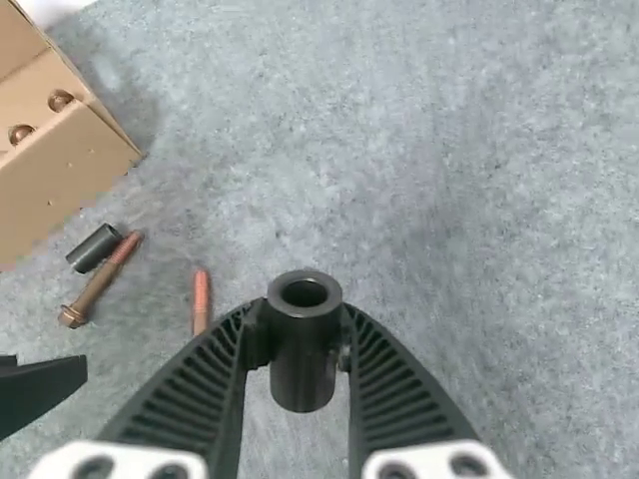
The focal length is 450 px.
Input: Compute the depth of the spot at (386,231) in camera coordinates. I need it in cm.
Output: about 28.4 centimeters
Input: Camera-to-spot at (407,330) range? I need it in cm.
Output: about 25.8 centimeters
Input: Camera-to-spot at (528,56) range? I need it in cm.
Output: about 31.8 centimeters
Input: Please tell me the depth of the spot at (544,437) as seen from the camera. I need it in cm.
Output: about 22.5 centimeters
Input: I need the actual distance from the spot at (149,403) to the spot at (544,437), not the on-screen one. I need it in cm.
Output: about 20.8 centimeters
Input: What's the distance to the spot at (434,229) from the camera position? I need it in cm.
Output: about 27.9 centimeters
Input: Is the spot at (149,403) at a shallower depth than the spot at (275,456)?
Output: yes
Input: distance between the spot at (275,456) and the spot at (434,229)? I need it in cm.
Output: about 16.0 centimeters
